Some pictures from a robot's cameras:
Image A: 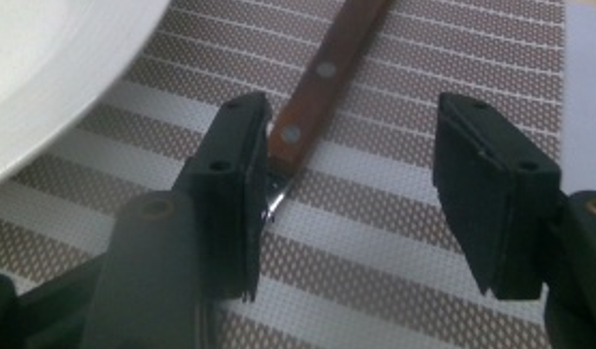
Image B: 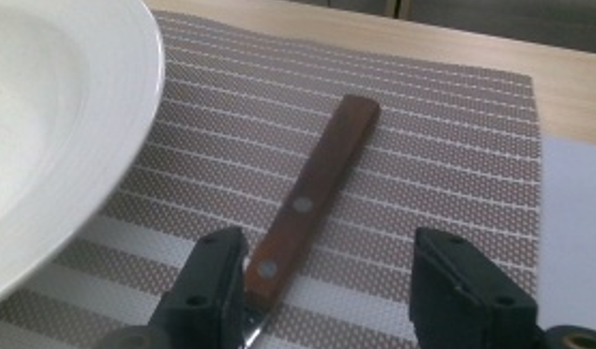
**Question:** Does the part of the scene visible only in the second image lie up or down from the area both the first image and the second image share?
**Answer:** Up

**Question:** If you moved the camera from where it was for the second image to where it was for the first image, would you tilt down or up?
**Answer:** Down

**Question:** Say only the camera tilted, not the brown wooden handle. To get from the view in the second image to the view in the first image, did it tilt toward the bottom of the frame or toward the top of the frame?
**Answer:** Toward the bottom of the frame

